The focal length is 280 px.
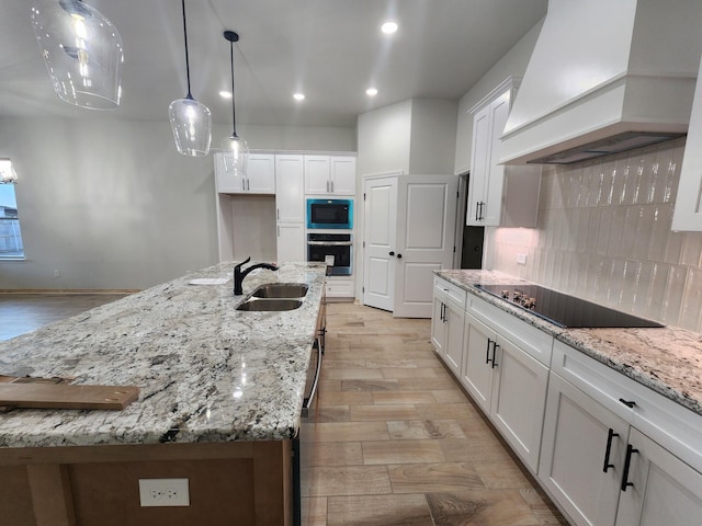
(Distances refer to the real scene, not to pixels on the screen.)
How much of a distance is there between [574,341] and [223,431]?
135cm

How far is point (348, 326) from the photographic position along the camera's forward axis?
378cm

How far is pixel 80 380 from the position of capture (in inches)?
31.3

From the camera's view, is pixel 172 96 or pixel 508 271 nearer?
pixel 508 271

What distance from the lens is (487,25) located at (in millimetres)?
2449

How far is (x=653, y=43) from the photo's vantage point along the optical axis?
1.17m

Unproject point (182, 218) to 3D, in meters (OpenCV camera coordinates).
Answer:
(-3.03, -0.80, 5.11)

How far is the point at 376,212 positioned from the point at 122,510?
3.99 metres

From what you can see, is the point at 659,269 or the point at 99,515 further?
the point at 659,269

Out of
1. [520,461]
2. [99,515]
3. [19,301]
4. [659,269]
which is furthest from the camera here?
[19,301]

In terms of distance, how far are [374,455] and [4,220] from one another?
7.36 meters

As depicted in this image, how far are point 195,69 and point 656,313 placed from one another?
14.7ft

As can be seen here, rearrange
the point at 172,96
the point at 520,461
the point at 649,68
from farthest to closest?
the point at 172,96
the point at 520,461
the point at 649,68

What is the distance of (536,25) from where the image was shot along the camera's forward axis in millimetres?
2398

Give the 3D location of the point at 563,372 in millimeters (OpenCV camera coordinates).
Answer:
(963, 495, 1288)

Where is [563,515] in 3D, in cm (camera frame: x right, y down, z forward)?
(103, 123, 138)

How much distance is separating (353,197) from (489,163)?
2414mm

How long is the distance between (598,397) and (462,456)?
3.08 feet

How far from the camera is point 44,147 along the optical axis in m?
4.84

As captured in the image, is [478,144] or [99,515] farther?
[478,144]

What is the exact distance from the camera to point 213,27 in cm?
251

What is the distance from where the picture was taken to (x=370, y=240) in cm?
446

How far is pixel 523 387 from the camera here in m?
1.57
